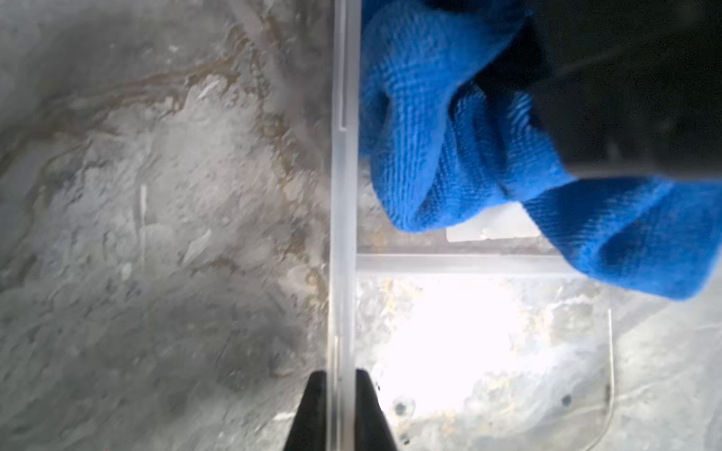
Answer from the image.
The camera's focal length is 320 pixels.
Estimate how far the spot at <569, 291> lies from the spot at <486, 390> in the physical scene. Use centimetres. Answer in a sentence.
They're about 5.5 centimetres apart.
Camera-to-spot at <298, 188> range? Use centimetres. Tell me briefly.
Estimated at 12.6 centimetres.
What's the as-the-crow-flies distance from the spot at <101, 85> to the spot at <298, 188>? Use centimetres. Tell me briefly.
About 8.2 centimetres apart.
